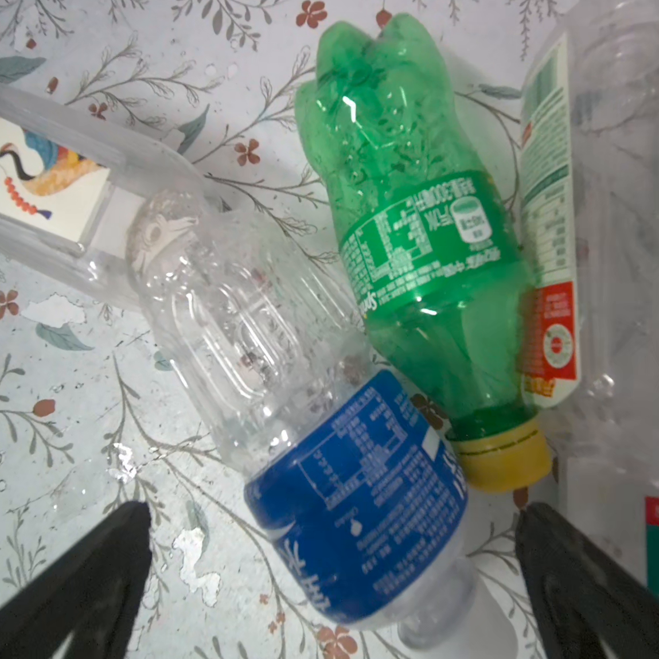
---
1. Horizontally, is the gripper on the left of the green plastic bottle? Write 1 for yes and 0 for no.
1
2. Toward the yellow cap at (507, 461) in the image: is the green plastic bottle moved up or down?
down
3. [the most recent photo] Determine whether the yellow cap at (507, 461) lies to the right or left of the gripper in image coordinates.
right
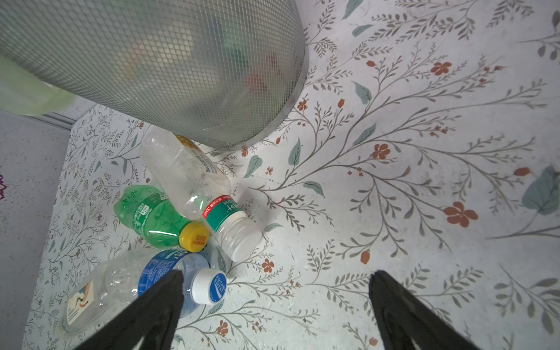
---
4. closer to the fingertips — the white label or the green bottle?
the green bottle
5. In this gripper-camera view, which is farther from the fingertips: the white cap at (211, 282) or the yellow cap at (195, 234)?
the yellow cap
